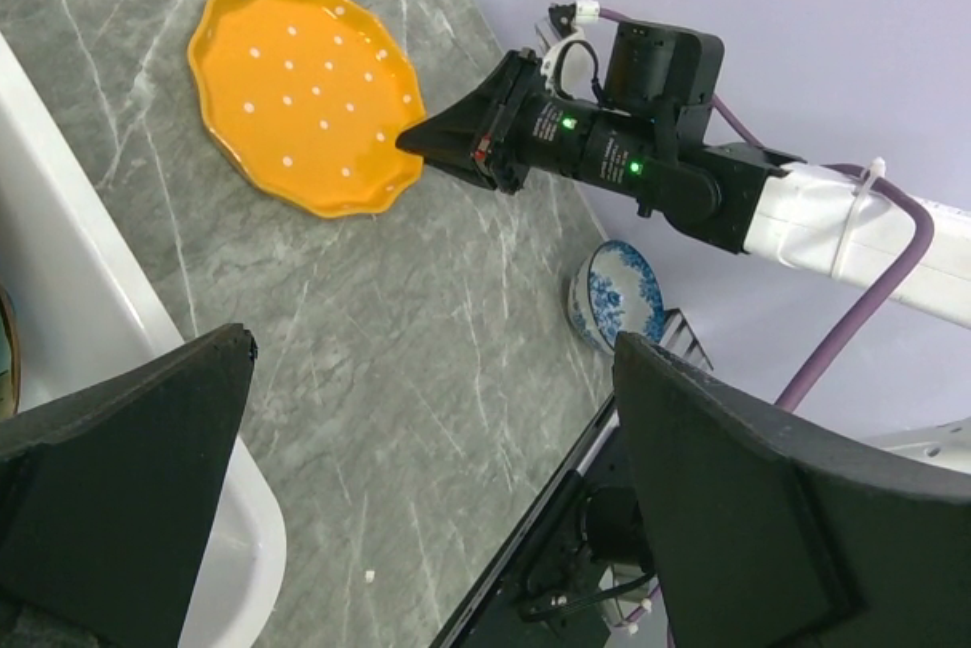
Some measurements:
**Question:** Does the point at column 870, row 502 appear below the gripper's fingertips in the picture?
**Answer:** Yes.

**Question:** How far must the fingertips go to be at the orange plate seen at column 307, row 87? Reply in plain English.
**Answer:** Close to 38.4 cm.

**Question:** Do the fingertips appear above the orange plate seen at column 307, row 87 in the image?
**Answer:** No.

